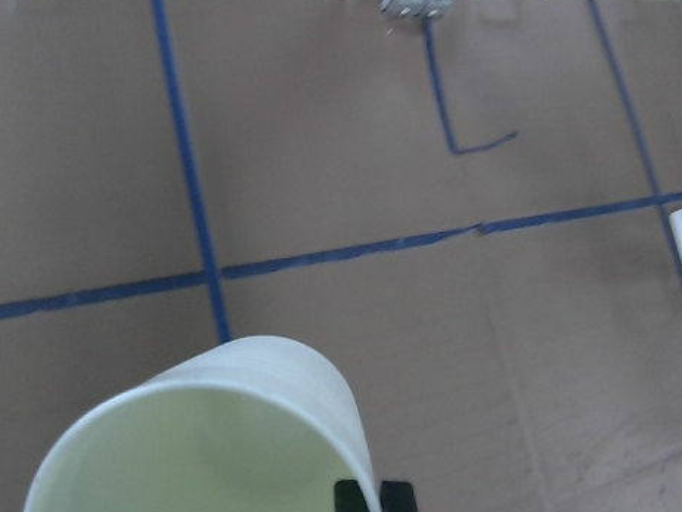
[INFO] further back: pixel [383, 137] or pixel [641, 208]: pixel [641, 208]
[INFO] closer one (pixel [67, 126], pixel [233, 424]): pixel [233, 424]
[INFO] pixel [316, 219] camera depth (millimetres): 562
[INFO] direct distance pixel [233, 424]–pixel [316, 219] (millimetres): 356
[INFO] pixel [493, 109] z-depth (millimetres): 676
[INFO] pixel [437, 59] z-depth (millimetres): 663
